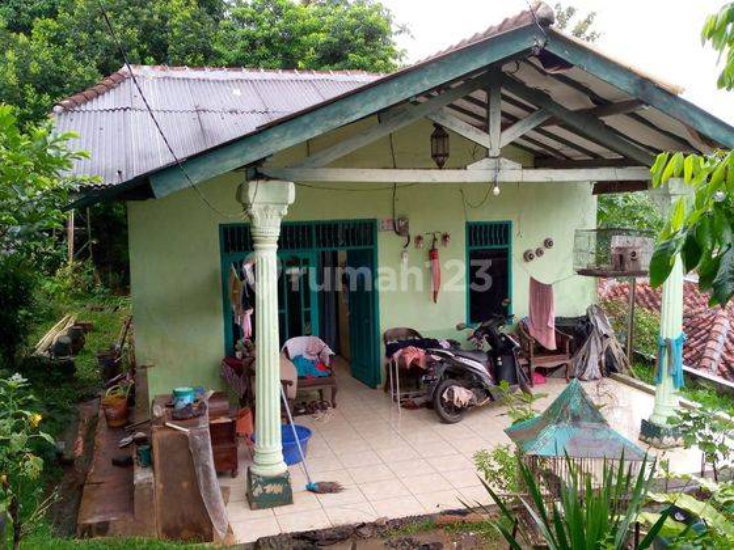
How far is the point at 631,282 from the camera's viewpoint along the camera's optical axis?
8586 mm

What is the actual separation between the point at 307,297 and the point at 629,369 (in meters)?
4.63

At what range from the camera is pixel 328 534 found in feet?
15.2

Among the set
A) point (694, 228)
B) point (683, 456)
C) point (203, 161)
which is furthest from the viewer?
point (683, 456)

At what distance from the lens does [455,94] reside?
5.32 meters

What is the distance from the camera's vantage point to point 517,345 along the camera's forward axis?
7715 mm

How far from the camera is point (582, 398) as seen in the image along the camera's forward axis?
411 centimetres

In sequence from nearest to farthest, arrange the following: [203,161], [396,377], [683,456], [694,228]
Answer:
[694,228] < [203,161] < [683,456] < [396,377]

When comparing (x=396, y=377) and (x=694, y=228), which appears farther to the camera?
(x=396, y=377)

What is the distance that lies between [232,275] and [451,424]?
2902 mm

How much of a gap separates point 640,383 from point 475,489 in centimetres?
399

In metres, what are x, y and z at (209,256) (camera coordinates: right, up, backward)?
(-1.77, 0.21, -7.07)

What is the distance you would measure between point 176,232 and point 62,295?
8613mm

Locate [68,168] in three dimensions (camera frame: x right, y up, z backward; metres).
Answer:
(-2.43, 0.87, -5.14)

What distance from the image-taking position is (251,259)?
633cm

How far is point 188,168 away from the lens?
4.54 m

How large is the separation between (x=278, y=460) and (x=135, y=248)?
3000 mm

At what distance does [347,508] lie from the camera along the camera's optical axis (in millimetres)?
5070

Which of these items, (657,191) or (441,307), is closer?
(657,191)

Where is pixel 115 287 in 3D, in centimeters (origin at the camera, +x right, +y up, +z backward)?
(-630, -31, -1580)

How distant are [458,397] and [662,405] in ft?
6.73

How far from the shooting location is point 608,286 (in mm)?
11532

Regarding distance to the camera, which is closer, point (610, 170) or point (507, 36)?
point (507, 36)
